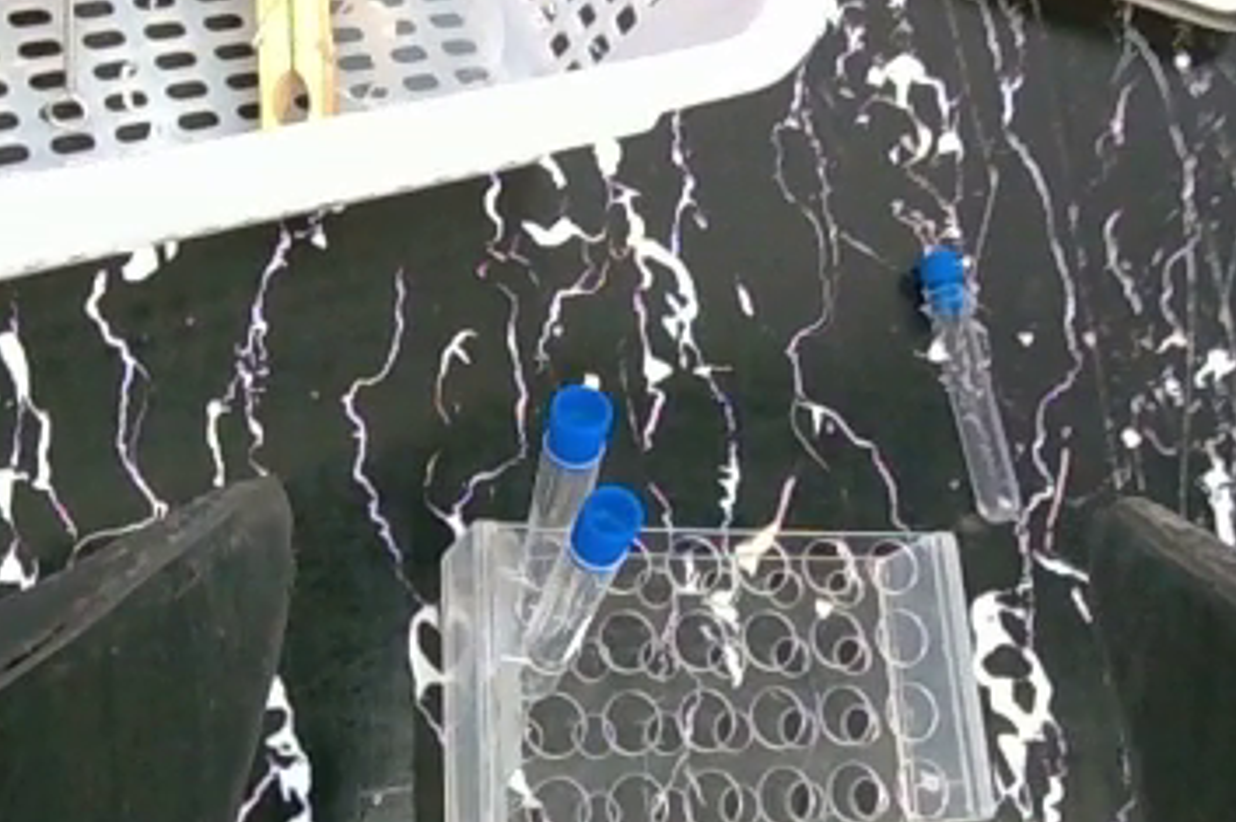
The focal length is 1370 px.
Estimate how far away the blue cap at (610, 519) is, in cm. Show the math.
Real span ≈ 1.7 cm
Endpoints: (588, 563), (626, 488)
Span in pixels = √((626 - 588)² + (563 - 488)²) = 84 px
Distance from the camera = focal length × real span / span in pixels = 1370 × 1.7 / 84 = 27.7 cm
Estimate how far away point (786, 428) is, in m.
0.40
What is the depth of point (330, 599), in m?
0.33
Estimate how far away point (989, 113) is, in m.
0.49
